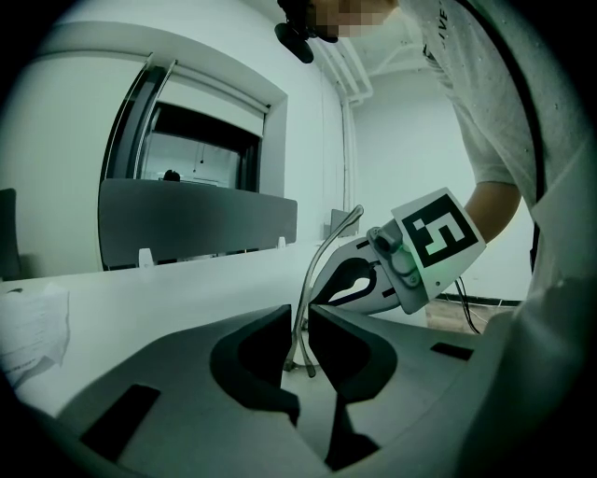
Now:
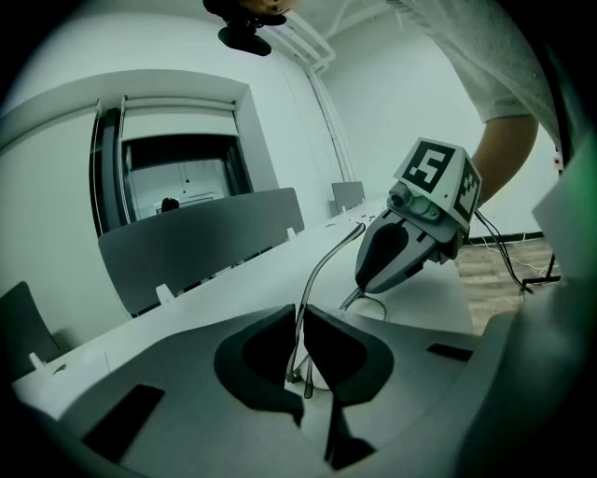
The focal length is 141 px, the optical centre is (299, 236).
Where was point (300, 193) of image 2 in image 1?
[301, 209]
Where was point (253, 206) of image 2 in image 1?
[254, 205]
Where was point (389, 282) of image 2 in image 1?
moved
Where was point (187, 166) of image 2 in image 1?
[205, 148]
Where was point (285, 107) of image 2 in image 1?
[312, 127]
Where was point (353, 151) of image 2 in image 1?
[360, 186]
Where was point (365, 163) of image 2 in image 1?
[367, 200]
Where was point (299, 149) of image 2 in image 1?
[312, 169]
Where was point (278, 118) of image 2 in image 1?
[303, 134]
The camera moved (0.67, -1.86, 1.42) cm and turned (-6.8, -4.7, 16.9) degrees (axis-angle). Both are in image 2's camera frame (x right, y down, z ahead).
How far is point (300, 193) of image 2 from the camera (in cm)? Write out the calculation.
In image 1: (301, 209)
Lens distortion: small
With the camera's turn undone = (301, 209) rotated by (6.8, 4.7, -16.9) degrees = (302, 190)
Disparity in y = 190 − 193 = -3 px, too small to triangulate
Estimated depth ≈ 94.2 cm
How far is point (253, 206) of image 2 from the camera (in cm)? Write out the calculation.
In image 1: (254, 205)
Lens distortion: small
With the camera's turn undone = (254, 205) rotated by (6.8, 4.7, -16.9) degrees = (256, 201)
Disparity in y = 201 − 206 = -5 px, too small to triangulate
Estimated depth ≈ 57.2 cm
